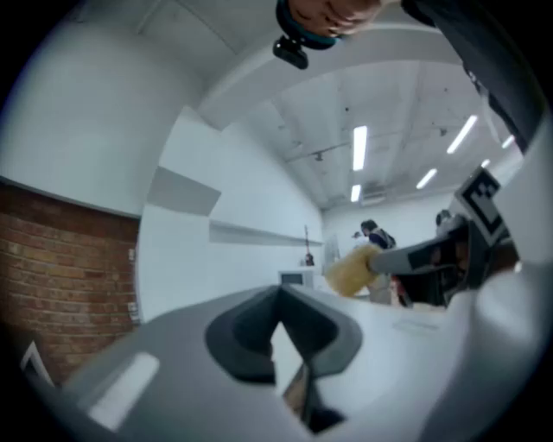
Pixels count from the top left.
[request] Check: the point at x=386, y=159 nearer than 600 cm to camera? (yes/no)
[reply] yes
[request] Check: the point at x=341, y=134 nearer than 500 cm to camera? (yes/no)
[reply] yes
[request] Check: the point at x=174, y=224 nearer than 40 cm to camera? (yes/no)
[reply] no
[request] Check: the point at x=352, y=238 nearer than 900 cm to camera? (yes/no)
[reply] yes
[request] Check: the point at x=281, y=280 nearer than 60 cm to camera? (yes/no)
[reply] no
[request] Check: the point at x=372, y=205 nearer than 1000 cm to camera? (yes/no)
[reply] yes
